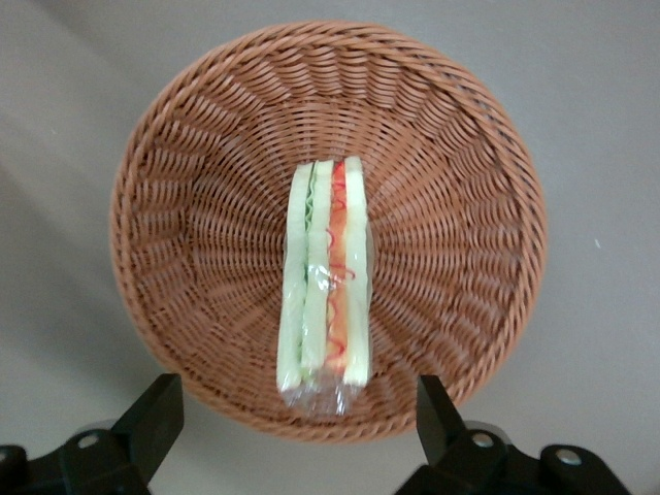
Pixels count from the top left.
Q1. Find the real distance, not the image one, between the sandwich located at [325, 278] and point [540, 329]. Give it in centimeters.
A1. approximately 20.9 centimeters

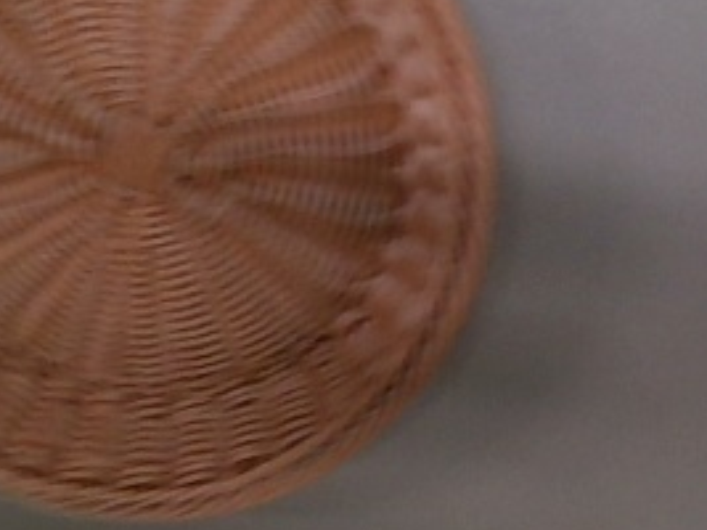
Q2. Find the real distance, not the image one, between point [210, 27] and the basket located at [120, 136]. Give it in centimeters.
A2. approximately 6.0 centimeters

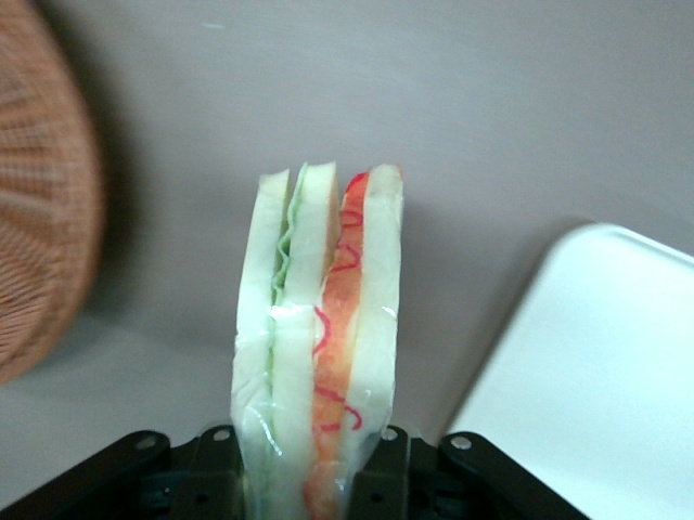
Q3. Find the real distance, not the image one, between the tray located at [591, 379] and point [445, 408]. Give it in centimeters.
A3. approximately 10.2 centimeters

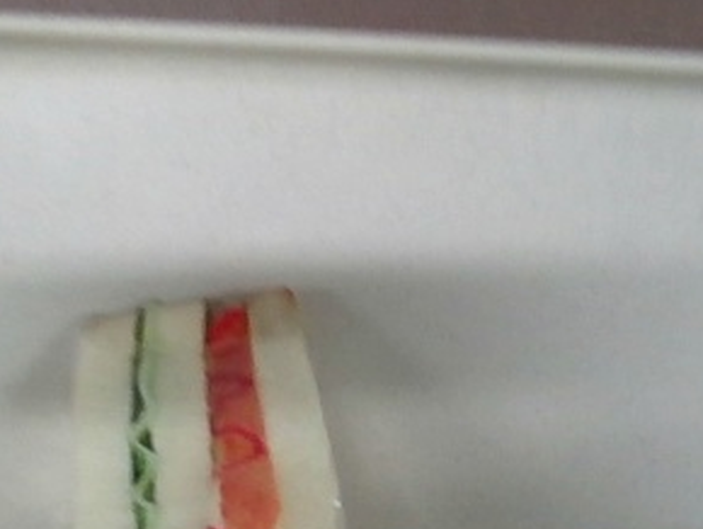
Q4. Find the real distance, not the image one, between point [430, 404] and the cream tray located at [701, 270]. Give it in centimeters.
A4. approximately 7.1 centimeters

